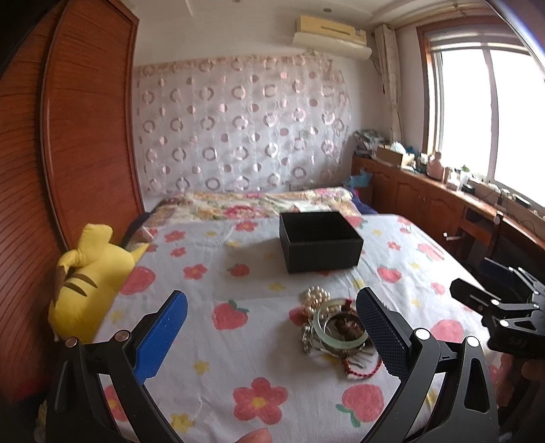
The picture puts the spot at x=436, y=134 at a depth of 5 feet.
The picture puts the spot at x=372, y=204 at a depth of 6 feet.
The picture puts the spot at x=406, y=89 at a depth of 5 feet.
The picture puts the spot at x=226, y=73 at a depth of 5 feet.
